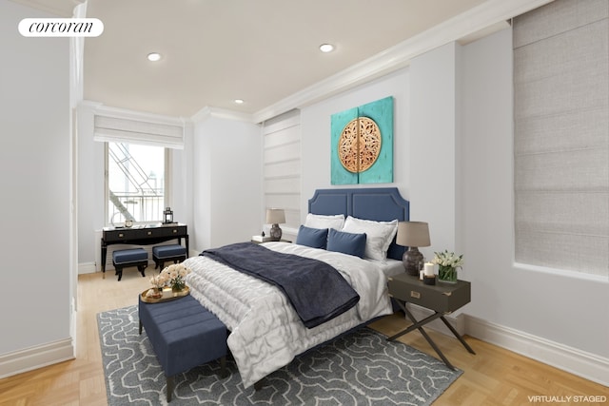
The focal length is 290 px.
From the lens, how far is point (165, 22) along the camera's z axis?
269 cm

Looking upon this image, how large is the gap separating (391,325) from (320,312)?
1.16 metres

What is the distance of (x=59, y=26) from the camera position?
2.28 m

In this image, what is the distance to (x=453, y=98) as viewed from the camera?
2748 mm

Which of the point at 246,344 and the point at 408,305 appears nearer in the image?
the point at 246,344

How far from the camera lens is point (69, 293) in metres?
2.44

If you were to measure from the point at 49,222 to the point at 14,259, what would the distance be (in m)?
0.33

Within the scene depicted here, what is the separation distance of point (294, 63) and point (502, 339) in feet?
11.7

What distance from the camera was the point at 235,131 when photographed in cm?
552

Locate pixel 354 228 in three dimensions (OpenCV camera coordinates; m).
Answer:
(0.59, 0.30, 3.47)

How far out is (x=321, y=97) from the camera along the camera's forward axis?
4.23 m

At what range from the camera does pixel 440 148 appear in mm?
2850

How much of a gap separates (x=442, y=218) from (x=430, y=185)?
1.12ft

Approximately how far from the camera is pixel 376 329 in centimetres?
288

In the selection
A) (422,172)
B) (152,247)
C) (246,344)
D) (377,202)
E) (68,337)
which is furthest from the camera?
(152,247)

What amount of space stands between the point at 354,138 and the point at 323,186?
88 cm

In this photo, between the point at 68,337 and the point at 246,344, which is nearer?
the point at 246,344

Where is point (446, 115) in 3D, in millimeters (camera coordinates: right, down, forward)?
(1362, -838, 2801)

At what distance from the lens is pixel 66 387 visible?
2025 mm

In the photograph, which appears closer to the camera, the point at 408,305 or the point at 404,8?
the point at 404,8

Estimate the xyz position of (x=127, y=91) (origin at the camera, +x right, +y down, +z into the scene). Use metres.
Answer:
(-2.64, -1.67, 4.38)

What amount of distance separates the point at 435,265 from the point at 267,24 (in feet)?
9.14

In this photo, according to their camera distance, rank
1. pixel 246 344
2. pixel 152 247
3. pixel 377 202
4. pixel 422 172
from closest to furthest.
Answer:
1. pixel 246 344
2. pixel 422 172
3. pixel 377 202
4. pixel 152 247
